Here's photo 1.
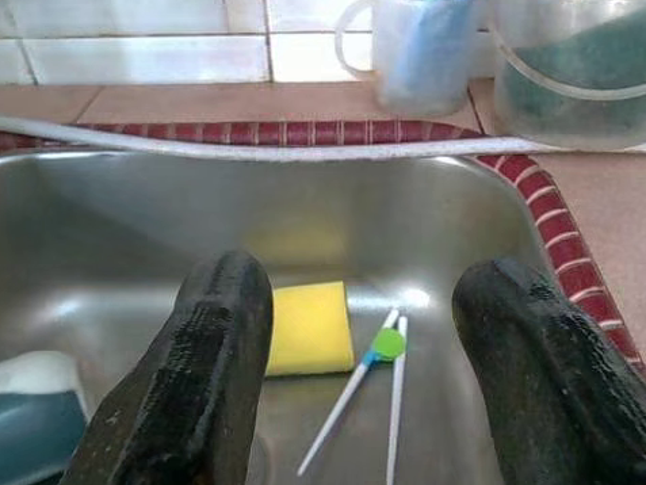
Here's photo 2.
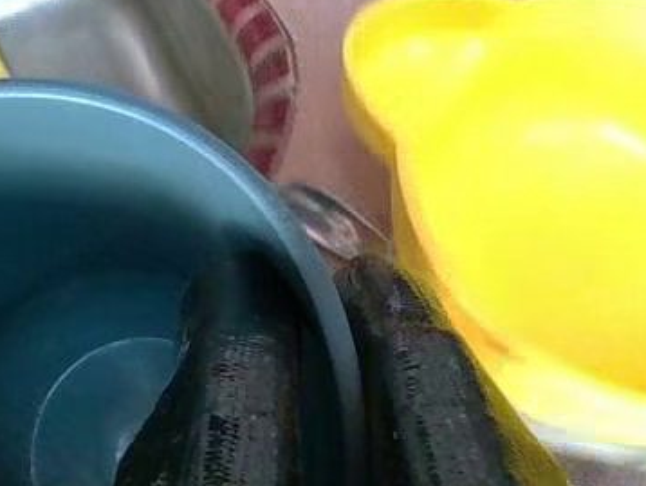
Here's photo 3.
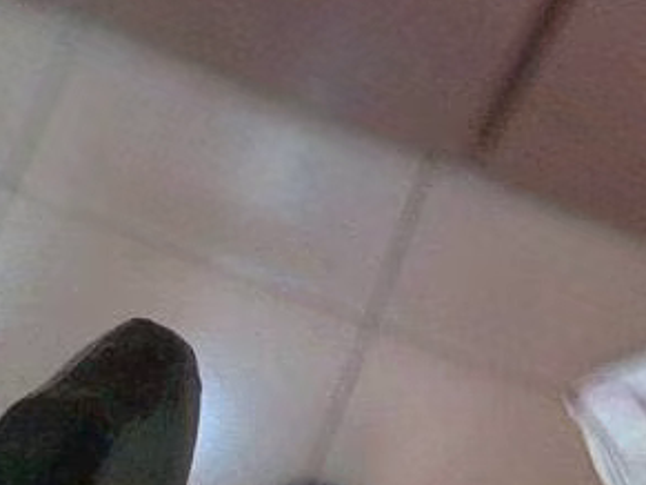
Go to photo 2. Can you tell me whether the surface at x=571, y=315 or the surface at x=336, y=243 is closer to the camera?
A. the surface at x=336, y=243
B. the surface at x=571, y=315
B.
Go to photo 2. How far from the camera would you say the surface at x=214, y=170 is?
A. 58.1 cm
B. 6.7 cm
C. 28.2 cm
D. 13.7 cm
B.
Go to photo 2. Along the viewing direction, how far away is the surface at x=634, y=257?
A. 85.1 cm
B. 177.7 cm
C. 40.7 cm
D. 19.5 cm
D.
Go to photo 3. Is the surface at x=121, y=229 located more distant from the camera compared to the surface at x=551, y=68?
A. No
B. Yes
B.
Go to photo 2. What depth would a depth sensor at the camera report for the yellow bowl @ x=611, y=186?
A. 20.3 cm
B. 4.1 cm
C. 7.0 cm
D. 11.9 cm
A.
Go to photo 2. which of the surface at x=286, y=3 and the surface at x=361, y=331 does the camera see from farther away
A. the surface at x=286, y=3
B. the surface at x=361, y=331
A.
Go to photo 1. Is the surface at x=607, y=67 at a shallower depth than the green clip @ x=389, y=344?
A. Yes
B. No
A.
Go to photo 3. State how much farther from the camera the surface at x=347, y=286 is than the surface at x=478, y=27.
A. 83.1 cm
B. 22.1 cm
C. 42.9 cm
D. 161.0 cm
B.
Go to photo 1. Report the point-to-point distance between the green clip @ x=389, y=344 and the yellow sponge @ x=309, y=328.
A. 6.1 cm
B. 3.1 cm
A.
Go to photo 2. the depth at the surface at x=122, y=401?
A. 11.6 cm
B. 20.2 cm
A.
